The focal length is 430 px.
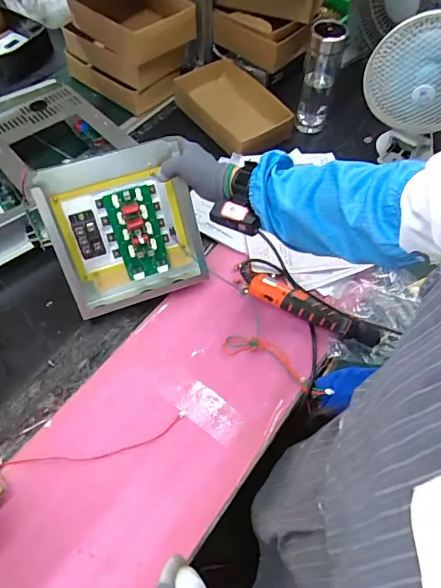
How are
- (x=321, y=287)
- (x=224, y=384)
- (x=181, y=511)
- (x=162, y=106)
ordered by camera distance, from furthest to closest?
(x=162, y=106)
(x=321, y=287)
(x=224, y=384)
(x=181, y=511)

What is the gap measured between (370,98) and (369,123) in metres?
0.18

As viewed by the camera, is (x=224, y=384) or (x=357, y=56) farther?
(x=357, y=56)

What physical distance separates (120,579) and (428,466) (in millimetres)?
476

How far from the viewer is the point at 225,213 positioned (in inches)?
23.82

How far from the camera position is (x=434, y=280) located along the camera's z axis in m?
0.31

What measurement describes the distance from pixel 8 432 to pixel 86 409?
120mm

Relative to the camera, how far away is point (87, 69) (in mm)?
1031

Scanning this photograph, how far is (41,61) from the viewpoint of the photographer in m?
1.05

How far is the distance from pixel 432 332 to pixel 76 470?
20.77 inches

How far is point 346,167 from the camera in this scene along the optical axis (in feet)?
1.65

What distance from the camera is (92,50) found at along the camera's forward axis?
3.295ft

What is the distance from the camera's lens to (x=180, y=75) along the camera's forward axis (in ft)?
3.33

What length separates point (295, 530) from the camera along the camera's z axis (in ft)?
1.37

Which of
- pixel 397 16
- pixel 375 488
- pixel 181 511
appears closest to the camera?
pixel 375 488

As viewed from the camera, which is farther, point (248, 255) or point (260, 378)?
point (248, 255)

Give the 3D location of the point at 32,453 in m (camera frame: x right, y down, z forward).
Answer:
(-0.272, 0.231, 0.623)

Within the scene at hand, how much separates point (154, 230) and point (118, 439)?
34.3 centimetres

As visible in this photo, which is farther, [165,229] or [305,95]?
[305,95]

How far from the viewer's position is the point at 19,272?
77.1 cm

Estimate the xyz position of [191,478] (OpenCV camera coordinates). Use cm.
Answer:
(-4.1, 26.7, 62.2)

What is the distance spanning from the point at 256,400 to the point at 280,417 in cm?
4.5

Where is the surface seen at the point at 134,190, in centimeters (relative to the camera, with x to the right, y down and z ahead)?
(-14.0, -16.9, 70.5)
